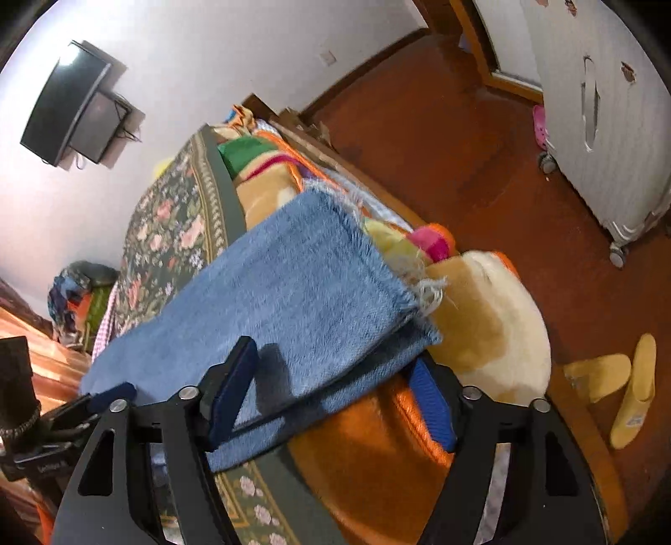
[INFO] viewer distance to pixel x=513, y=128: 670 mm
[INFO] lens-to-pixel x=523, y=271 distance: 544 mm
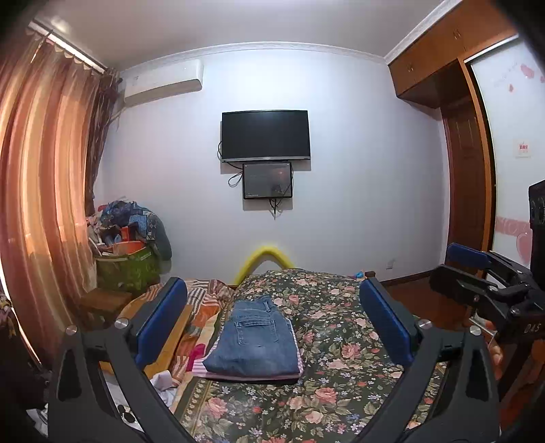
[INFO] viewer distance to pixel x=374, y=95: 1680 mm
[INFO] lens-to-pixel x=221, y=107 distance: 1627 mm
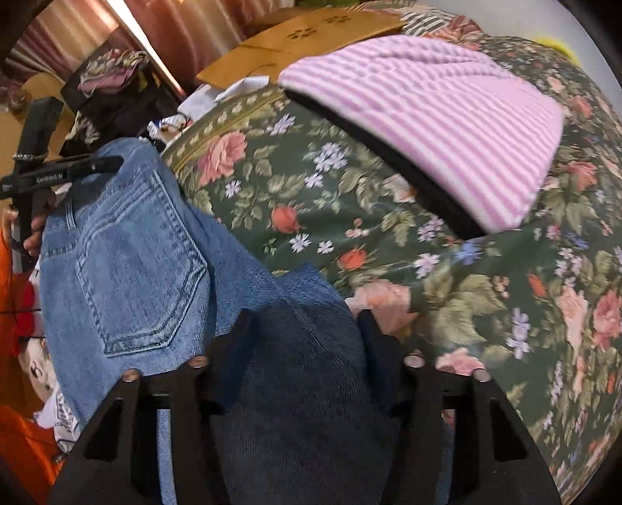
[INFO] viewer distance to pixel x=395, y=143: 153 mm
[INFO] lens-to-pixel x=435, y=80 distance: 153 mm
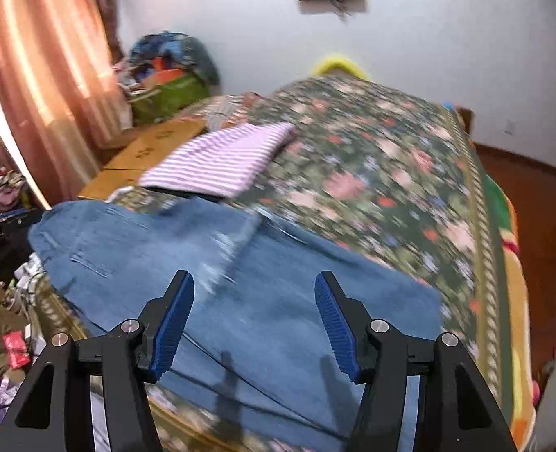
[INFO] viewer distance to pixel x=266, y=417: 142 mm
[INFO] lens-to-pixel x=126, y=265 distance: 294 mm
